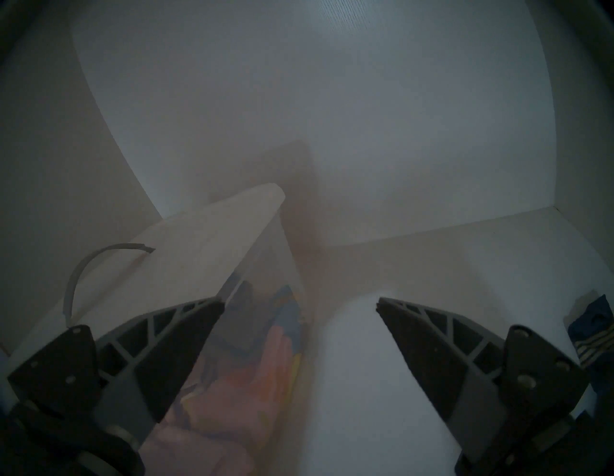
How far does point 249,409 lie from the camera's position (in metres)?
0.242

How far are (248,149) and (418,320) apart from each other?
1.618 ft

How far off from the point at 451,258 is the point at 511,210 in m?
0.191

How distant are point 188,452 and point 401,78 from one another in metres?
0.597

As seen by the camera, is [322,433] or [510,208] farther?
[510,208]

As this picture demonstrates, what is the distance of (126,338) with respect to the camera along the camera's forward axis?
0.065 metres

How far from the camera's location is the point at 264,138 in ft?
1.547

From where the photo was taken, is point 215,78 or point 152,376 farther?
point 215,78

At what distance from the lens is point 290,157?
1.578ft

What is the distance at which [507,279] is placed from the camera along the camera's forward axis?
31.5 cm

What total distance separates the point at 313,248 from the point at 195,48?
1.662 feet

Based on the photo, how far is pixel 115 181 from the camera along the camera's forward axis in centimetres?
55.0

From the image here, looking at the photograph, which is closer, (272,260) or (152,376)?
(152,376)

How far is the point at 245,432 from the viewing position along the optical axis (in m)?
0.223

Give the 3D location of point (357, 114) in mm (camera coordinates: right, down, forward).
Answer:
(97, -219, 410)

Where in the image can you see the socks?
[594, 336]

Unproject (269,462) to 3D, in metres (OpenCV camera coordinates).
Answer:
(-0.039, 0.265, 0.226)

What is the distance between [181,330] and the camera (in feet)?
0.253
